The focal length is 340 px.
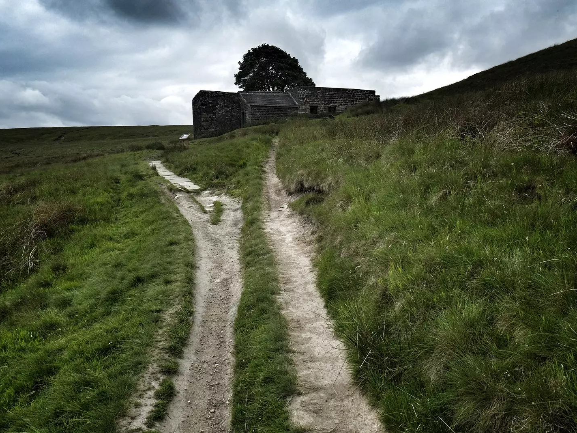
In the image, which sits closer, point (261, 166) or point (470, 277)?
point (470, 277)

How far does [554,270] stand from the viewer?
3.50 m

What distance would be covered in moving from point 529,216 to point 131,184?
51.8 ft

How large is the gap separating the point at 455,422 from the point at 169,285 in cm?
572

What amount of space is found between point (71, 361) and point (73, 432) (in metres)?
1.48

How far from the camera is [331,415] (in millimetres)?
3677

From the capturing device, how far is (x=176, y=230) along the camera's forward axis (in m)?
10.0

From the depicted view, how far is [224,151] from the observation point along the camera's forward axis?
19.4 metres

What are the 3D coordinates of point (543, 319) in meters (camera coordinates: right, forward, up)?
(2.28, 3.07, -0.92)

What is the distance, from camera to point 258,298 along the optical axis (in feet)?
20.0

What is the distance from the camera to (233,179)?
49.1 feet

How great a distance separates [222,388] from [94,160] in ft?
78.5

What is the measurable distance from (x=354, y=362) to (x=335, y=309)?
48.2 inches

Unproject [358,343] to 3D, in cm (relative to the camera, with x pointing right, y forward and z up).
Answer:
(85, 415, -154)

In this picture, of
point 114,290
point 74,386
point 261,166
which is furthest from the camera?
point 261,166

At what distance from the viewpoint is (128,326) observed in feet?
19.1

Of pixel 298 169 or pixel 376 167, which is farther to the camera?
pixel 298 169

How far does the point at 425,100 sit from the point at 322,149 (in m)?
16.7

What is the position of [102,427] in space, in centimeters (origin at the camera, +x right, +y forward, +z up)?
(-219, 397, -248)

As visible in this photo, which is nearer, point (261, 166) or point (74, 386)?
point (74, 386)

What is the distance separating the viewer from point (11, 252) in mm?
10261

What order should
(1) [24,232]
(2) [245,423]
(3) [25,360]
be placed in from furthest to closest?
(1) [24,232] → (3) [25,360] → (2) [245,423]

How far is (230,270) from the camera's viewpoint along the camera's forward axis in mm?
7859
